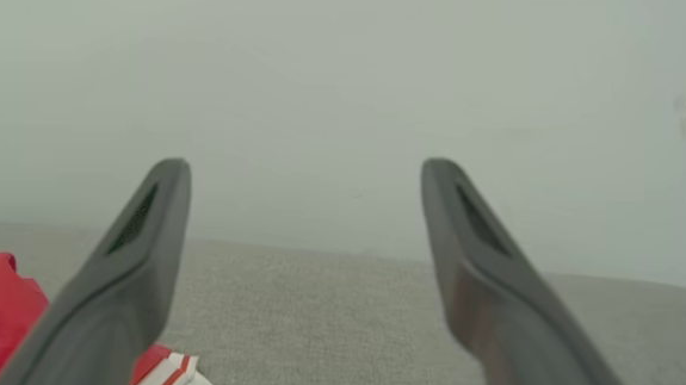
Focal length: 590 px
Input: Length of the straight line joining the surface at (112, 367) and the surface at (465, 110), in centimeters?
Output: 57.5 cm.
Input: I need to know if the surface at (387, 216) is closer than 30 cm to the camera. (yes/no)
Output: No.
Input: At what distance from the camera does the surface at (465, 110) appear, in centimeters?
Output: 61.7 cm.
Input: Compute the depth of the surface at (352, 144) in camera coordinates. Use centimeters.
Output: 63.6 cm.
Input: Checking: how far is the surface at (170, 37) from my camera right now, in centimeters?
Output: 59.8 cm.
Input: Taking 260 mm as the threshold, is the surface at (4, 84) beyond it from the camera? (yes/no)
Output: Yes.
